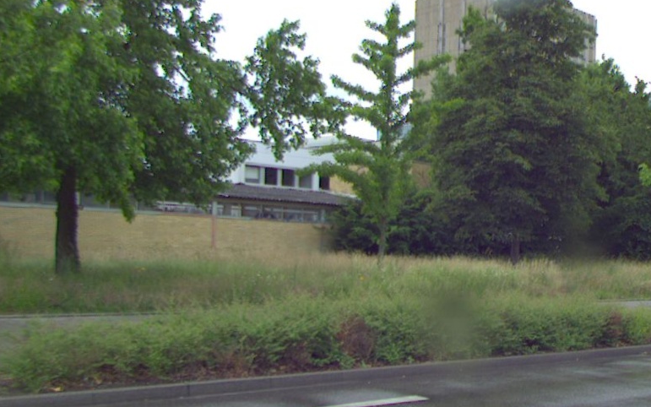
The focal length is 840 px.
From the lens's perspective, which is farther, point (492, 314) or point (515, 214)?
point (515, 214)

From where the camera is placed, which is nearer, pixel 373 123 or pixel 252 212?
pixel 373 123

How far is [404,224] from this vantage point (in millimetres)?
36468

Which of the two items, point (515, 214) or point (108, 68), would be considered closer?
point (108, 68)

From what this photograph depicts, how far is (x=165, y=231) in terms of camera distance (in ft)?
105

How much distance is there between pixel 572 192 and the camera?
28.2 metres

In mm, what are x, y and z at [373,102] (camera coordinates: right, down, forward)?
(1475, -2868, 25169)

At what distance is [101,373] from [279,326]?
6.89 feet

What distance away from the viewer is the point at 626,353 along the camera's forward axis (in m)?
13.5

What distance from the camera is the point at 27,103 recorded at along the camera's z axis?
14106 mm

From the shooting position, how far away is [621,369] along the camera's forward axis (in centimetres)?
1390

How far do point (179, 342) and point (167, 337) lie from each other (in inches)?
5.6

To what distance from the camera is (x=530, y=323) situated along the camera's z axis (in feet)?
41.8

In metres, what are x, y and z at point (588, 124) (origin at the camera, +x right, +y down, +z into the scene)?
(9.10, -2.66, 28.32)

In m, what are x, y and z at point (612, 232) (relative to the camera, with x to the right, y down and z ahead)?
(13.34, 1.24, 37.50)

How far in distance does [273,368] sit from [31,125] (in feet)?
21.0

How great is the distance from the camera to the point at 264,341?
33.9 ft

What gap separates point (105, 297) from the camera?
16.4 metres

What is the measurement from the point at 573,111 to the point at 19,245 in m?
18.6

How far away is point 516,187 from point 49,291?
55.0 ft

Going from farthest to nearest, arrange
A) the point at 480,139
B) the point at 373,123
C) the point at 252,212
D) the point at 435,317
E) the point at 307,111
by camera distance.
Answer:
the point at 252,212 → the point at 480,139 → the point at 373,123 → the point at 307,111 → the point at 435,317

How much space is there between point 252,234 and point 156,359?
24743 millimetres

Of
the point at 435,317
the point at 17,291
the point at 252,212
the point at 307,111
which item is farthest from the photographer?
the point at 252,212
